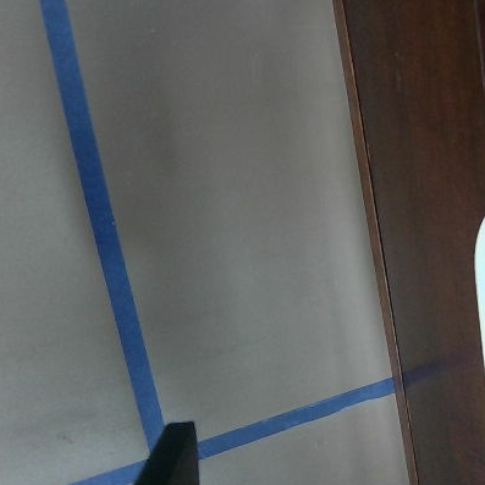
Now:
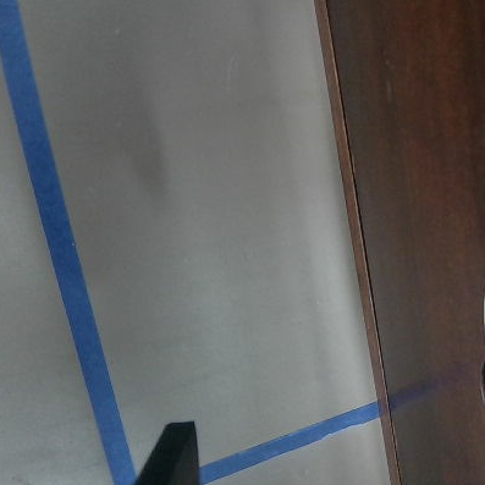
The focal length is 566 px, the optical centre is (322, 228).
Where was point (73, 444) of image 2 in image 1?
[112, 406]
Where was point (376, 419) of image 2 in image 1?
[391, 394]
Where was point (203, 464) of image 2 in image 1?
[229, 430]
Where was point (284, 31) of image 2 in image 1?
[304, 28]
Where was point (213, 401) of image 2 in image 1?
[238, 371]
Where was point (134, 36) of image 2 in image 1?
[169, 34]
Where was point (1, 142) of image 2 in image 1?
[51, 130]
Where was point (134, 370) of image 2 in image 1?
[167, 340]
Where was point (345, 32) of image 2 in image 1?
[360, 28]
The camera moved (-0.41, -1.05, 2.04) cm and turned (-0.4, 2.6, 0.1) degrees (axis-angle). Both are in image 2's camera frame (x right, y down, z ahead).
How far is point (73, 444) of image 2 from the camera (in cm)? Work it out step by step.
Same point in image 1: (112, 406)
Lens distortion: small
With the camera's turn undone = (112, 406) rotated by (0.4, -2.6, -0.1) degrees = (83, 405)
Parallax in y = 405 - 444 = -39 px
Pixels from centre = 405 - 228 = 177 px
Depth = (focal length * move down - pixels from centre * move ahead) / parallax = (566 * (-1.05) - 177 * 2.04) / (-39) = (-594.3 - 361.08) / (-39) = -955.38 / (-39) = 24.5 cm
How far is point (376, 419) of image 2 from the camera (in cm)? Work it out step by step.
Same point in image 1: (391, 394)
Lens distortion: small
With the camera's turn undone = (391, 394) rotated by (0.4, -2.6, -0.1) degrees = (365, 389)
Parallax in y = 389 - 419 = -30 px
Pixels from centre = 389 - 228 = 161 px
Depth = (focal length * move down - pixels from centre * move ahead) / parallax = (566 * (-1.05) - 161 * 2.04) / (-30) = (-594.3 - 328.44) / (-30) = -922.74 / (-30) = 30.8 cm
